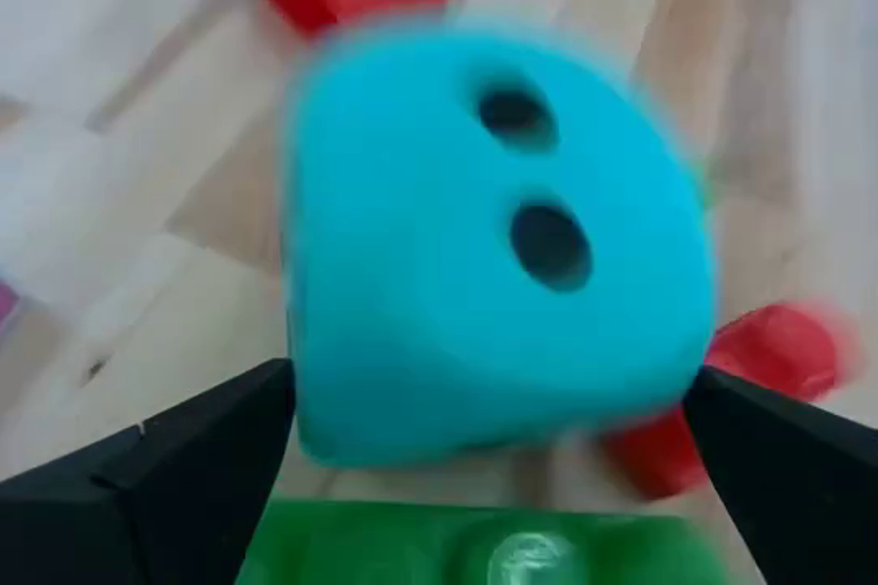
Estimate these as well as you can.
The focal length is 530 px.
**Question:** Loading items starting from the right side of the image, is the green brick at [474, 554] loaded after or before the red brick at [782, 350]?
**Answer:** after

**Question:** If the red brick at [782, 350] is dragged toward the green brick at [474, 554], which side of the red brick at [782, 350] trails, right or left?
**Answer:** right

**Question:** Taking the top-left corner as the origin, which would have the minimum y pixel coordinate, the red brick at [782, 350] or the green brick at [474, 554]?
**Answer:** the red brick

